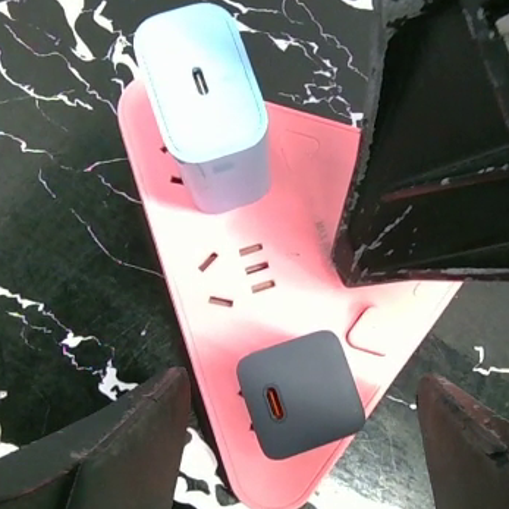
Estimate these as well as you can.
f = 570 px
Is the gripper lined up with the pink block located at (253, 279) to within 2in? Yes.
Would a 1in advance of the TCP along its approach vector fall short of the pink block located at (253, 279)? Yes.
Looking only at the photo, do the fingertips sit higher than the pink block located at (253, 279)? No.
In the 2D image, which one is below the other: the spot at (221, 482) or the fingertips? The spot at (221, 482).
